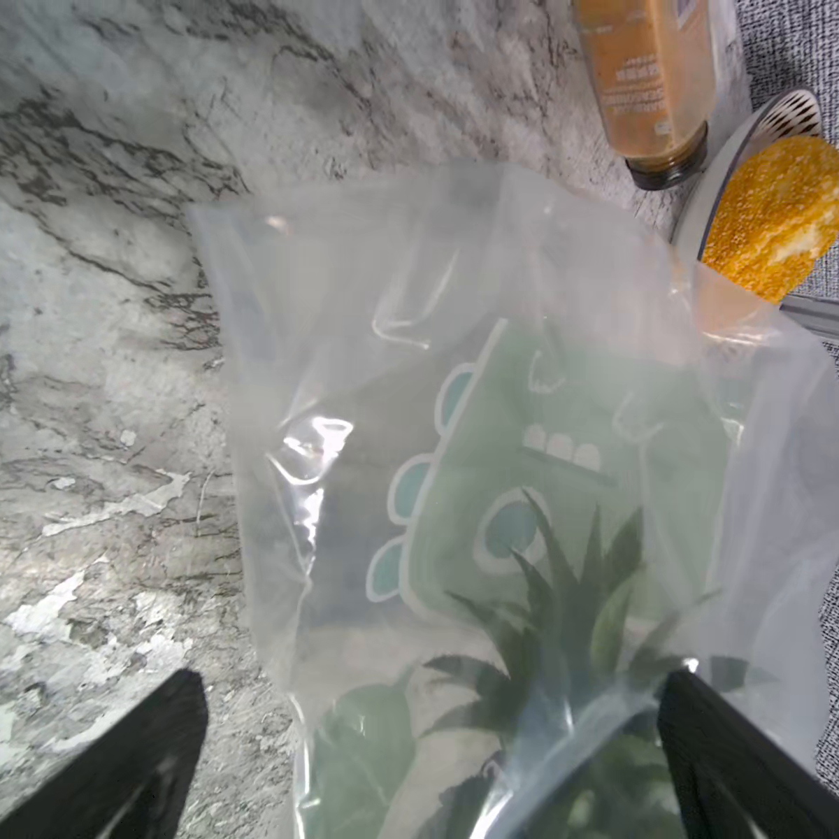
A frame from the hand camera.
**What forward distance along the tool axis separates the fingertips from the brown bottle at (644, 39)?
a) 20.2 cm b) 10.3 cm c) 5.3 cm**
a

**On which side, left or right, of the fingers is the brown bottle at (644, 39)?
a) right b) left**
a

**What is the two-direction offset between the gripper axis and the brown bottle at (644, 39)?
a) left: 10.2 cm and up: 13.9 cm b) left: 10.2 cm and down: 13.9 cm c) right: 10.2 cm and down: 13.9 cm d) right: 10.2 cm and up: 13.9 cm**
d

